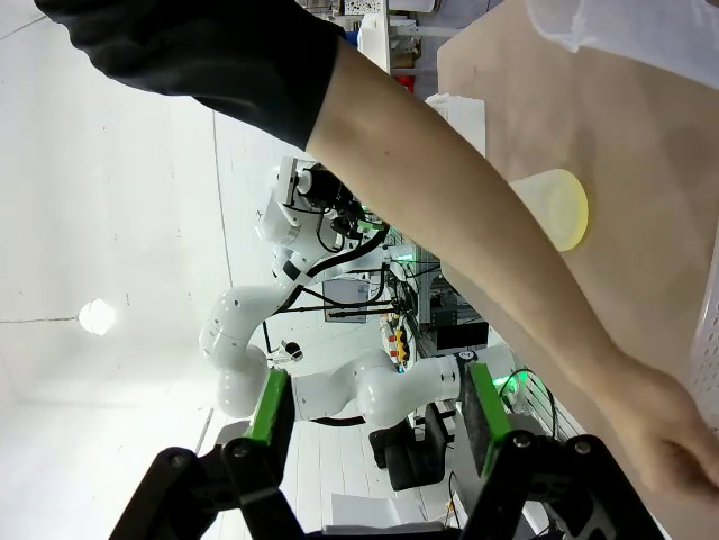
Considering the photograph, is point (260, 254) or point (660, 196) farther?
point (260, 254)

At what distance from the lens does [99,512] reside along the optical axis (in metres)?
2.53

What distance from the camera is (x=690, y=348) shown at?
10.95 inches

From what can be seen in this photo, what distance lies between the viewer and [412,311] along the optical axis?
2172 millimetres

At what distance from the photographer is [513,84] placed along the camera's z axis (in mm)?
569

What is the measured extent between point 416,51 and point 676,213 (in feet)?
13.52

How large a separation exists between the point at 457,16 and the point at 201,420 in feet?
14.34

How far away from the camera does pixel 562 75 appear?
1.436 feet

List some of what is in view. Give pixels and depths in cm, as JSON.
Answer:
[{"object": "flask", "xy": [556, 207], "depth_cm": 50.2}]

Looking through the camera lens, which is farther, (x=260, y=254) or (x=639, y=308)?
(x=260, y=254)

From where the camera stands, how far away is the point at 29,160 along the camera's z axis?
3.76 metres

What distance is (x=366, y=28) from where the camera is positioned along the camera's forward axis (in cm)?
178.3

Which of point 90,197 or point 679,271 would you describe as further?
point 90,197

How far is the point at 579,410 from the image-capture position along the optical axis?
0.47m

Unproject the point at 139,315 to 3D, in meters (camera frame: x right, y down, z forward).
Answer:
(-2.864, 0.523, 4.691)

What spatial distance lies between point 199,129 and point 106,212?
5.055 feet

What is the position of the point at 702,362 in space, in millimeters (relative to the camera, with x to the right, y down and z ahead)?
(239, 62, 208)

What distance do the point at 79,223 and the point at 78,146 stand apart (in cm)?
95.3
